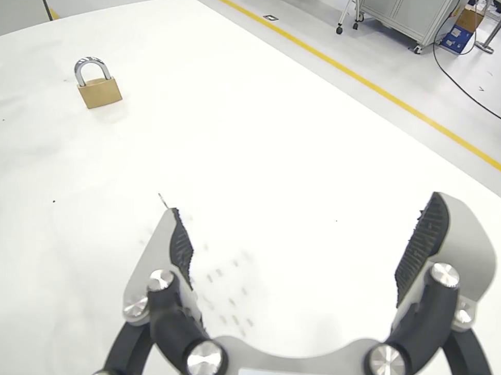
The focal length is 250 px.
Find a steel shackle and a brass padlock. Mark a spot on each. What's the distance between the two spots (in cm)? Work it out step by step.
Steel shackle: at (83, 62), depth ≈ 28.1 cm
Brass padlock: at (99, 92), depth ≈ 31.0 cm
Offset in the image plane ≈ 2.7 cm
Depth offset = 31.0 - 28.1 = 2.9 cm
Distance = sqrt(offset in the image plane^2 + depth offset^2) = sqrt(2.7^2 + 2.9^2) = 4.0 cm
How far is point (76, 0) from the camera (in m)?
1.960
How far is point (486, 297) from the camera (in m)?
0.269
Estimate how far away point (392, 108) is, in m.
1.918
